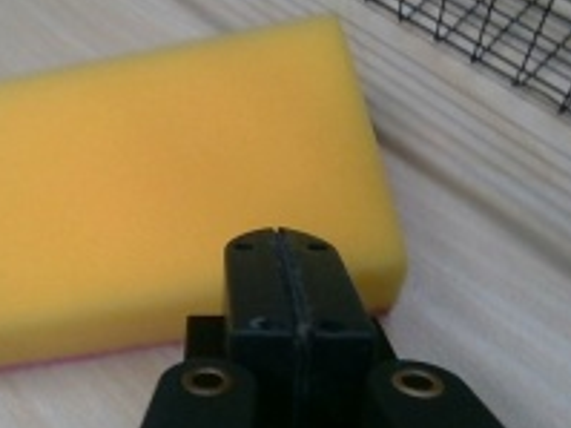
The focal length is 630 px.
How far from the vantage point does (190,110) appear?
146 mm

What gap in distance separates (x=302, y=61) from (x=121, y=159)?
49 mm

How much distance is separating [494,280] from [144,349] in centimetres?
8.5

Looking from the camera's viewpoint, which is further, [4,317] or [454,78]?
[454,78]

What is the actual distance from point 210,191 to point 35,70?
0.314 feet

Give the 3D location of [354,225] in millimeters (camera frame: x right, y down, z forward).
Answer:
(14, 2, 132)

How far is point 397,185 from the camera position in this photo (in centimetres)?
16.8

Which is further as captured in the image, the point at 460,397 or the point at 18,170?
the point at 18,170

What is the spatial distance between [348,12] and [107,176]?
3.89 inches

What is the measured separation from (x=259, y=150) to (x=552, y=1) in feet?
0.329

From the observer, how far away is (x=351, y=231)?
0.430 feet

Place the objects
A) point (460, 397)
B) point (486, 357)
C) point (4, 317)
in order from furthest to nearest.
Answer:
point (486, 357)
point (4, 317)
point (460, 397)

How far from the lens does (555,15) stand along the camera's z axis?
190mm

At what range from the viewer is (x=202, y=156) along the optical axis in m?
0.140

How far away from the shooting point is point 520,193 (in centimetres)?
16.5

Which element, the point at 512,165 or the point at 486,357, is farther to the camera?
the point at 512,165

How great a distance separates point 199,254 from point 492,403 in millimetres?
72

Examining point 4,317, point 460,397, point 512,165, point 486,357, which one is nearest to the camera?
point 460,397

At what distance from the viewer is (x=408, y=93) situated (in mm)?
181

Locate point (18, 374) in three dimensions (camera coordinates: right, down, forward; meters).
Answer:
(-0.066, 0.040, 0.147)

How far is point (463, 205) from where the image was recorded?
6.46 inches

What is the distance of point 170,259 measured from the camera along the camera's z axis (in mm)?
127

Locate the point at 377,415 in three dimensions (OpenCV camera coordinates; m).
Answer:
(0.010, 0.021, 0.067)
